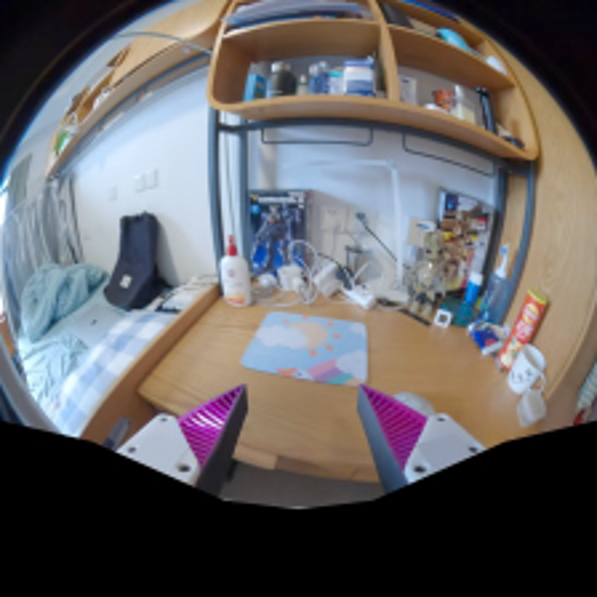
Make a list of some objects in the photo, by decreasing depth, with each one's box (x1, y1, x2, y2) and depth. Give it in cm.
1. black bag: [104, 213, 163, 309], 88.9 cm
2. robot figure box: [248, 189, 309, 275], 69.2 cm
3. white power strip: [344, 285, 376, 309], 63.9 cm
4. white pump bottle: [221, 235, 251, 306], 60.0 cm
5. blue bottle: [480, 245, 509, 322], 51.4 cm
6. blue mouse pad: [240, 312, 368, 386], 50.2 cm
7. wooden shelf: [219, 96, 536, 160], 39.4 cm

